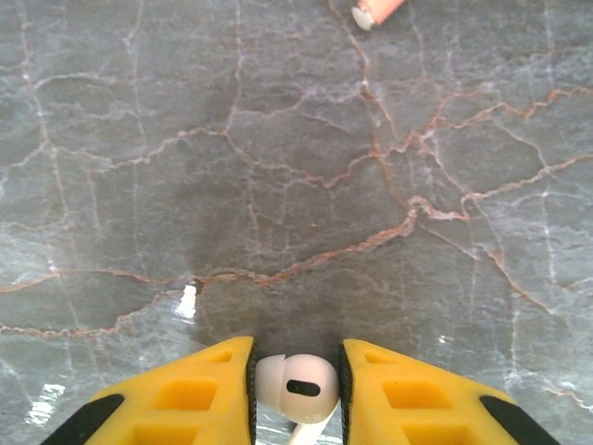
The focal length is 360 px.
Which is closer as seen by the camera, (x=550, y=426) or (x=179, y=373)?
(x=179, y=373)

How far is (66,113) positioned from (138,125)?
0.053 ft

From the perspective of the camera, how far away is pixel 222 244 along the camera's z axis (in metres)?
0.09

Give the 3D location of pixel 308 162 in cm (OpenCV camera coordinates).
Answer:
(0.2, -1.3, 8.1)

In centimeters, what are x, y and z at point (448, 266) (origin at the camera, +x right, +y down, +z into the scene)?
(3.6, 1.1, 8.7)

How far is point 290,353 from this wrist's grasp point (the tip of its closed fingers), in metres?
0.003

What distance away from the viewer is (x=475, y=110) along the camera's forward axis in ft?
0.26

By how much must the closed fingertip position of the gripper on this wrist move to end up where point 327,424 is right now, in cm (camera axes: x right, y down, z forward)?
(0.7, 2.1, 0.6)

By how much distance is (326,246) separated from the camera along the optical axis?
0.09 metres

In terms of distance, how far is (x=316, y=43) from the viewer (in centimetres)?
7.5

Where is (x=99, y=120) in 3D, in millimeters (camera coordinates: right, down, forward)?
(-45, -22, 80)

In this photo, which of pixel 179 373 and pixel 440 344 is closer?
pixel 179 373

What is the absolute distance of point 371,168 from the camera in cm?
8.1

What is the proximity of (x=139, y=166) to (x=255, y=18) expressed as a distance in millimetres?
41

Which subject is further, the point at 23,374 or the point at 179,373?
the point at 23,374

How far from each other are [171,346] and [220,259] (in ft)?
0.09

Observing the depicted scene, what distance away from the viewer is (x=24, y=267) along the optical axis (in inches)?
3.51

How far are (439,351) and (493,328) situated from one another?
1.5 cm

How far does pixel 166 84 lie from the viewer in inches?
3.05

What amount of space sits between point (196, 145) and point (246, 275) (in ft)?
0.11

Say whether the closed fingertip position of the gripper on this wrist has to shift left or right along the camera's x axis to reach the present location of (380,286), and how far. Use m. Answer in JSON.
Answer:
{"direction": "right", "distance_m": 0.019}

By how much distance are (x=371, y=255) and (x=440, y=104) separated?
37mm

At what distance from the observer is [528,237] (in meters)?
0.09

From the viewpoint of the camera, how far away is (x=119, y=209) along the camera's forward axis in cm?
8.5

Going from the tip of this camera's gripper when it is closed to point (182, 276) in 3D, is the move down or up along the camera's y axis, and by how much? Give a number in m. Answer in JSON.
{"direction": "up", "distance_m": 0.021}
